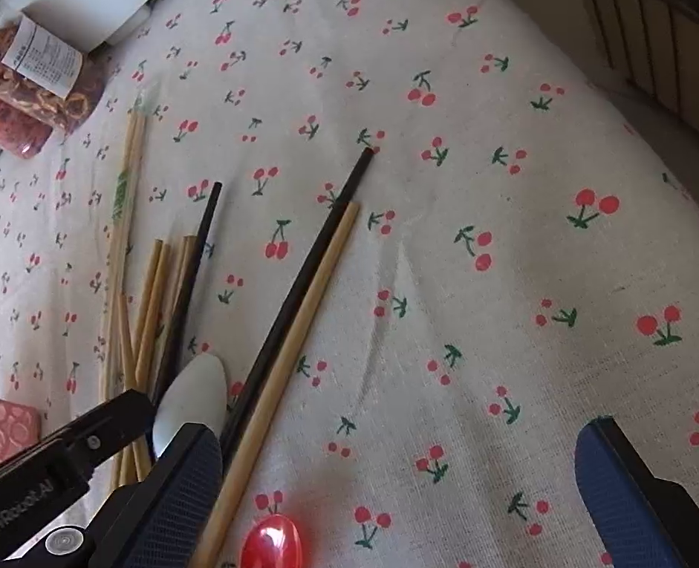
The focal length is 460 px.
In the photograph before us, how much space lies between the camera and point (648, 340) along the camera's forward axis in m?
0.146

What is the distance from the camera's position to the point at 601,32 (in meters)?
0.410

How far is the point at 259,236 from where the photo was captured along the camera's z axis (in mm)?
237

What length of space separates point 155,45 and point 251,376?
25.5cm

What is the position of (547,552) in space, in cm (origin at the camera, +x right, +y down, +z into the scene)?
(5.6, 7.9, 14.0)

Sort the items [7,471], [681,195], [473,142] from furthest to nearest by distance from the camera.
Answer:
[473,142] → [681,195] → [7,471]

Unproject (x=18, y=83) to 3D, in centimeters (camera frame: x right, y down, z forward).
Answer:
(-22.8, -13.3, 30.6)

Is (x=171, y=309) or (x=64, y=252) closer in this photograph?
(x=171, y=309)

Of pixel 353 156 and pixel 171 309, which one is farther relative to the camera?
pixel 171 309

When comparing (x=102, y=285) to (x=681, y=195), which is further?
(x=102, y=285)

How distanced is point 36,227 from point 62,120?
0.260ft

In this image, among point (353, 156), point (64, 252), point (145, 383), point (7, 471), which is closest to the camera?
point (7, 471)

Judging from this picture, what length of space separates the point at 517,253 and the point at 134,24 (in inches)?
13.49

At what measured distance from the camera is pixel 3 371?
321 millimetres

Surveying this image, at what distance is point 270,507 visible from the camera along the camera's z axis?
19.5cm

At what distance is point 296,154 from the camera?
24.1cm

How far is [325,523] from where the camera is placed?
0.595 ft

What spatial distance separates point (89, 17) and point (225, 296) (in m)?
0.252

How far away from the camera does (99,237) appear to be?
30.1 cm

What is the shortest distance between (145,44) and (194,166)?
0.145m

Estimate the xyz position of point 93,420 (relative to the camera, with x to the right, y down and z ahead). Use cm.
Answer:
(-9.6, 5.1, 18.4)

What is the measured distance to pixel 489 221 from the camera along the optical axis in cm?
18.3

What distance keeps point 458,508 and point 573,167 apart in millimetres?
119
